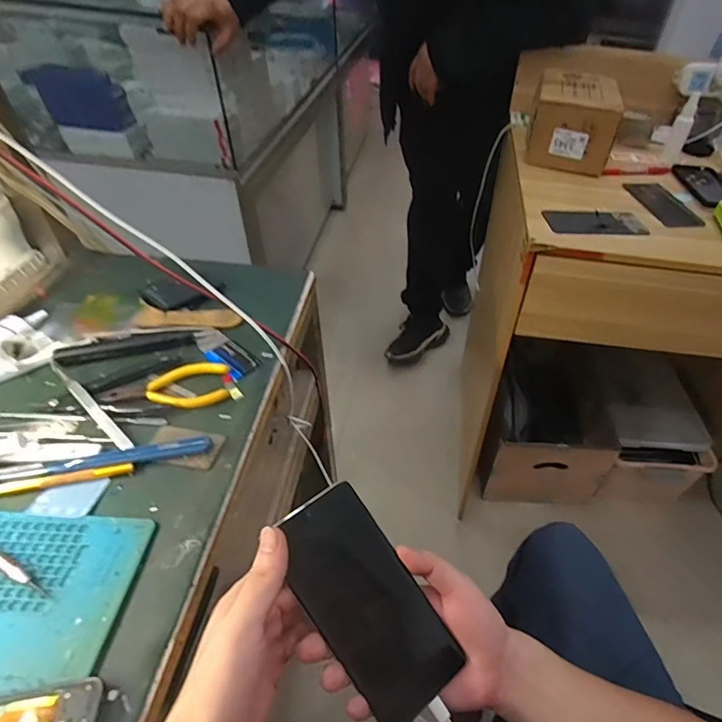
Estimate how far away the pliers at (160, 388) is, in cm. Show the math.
Opposite edges: (100, 400), (233, 380)
Physical span parallel to the image plane ≈ 12.8 cm
Span in pixels = √((233 − 100)² + (400 − 380)²) = 134 px
Focal length ≈ 460 px
Depth = focal length × physical span / span in pixels = 460 × 12.8 / 134 = 43.9 cm
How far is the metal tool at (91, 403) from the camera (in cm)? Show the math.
Opposite edges: (50, 361), (128, 448)
Physical span parallel to the image plane ≈ 10.5 cm
Span in pixels = √((128 − 50)² + (448 − 361)²) = 117 px
Depth = focal length × physical span / span in pixels = 460 × 10.5 / 117 = 41.3 cm
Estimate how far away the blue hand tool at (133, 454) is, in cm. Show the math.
Opposite edges: (48, 470), (214, 443)
Physical span parallel to the image plane ≈ 14.1 cm
Span in pixels = √((214 − 48)² + (470 − 443)²) = 168 px
Depth = focal length × physical span / span in pixels = 460 × 14.1 / 168 = 38.6 cm
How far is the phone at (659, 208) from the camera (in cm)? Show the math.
Opposite edges: (624, 184), (704, 225)
Physical span parallel to the image plane ≈ 15.3 cm
Span in pixels = √((704 − 624)² + (225 − 184)²) = 90 px
Depth = focal length × physical span / span in pixels = 460 × 15.3 / 90 = 78.2 cm
